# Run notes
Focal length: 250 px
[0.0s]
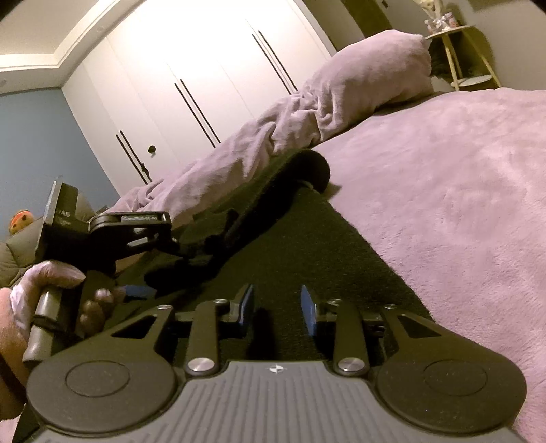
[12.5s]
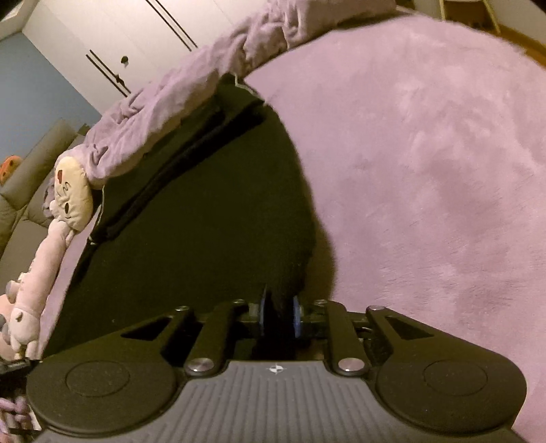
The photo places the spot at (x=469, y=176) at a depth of 0.14m.
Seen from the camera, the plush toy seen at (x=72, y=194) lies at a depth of 0.69m.
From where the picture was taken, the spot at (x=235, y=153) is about 0.30m away.
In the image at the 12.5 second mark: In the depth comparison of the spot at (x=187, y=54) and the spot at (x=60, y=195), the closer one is the spot at (x=60, y=195).
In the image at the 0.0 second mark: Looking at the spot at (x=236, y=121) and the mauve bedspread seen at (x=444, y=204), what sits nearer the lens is the mauve bedspread seen at (x=444, y=204).
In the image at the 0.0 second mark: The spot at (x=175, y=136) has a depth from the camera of 2.09m.
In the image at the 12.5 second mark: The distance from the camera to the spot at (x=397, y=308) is 0.13m.
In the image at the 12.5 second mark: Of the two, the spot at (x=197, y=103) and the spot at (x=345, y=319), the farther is the spot at (x=197, y=103).
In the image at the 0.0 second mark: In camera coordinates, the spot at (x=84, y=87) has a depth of 1.80m.
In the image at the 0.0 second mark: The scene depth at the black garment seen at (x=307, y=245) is 0.18m.
